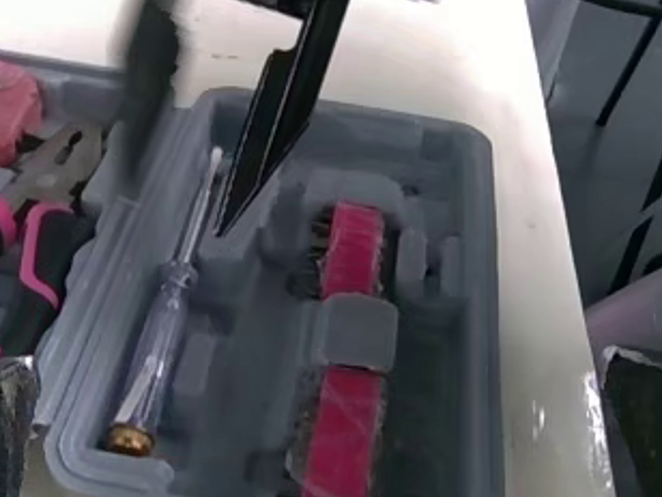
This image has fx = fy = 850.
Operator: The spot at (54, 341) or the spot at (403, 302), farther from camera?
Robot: The spot at (403, 302)
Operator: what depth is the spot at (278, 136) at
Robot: Approximately 27.0 centimeters
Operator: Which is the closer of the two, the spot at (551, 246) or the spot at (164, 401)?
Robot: The spot at (164, 401)
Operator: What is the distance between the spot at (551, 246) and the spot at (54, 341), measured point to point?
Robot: Approximately 18.1 centimeters
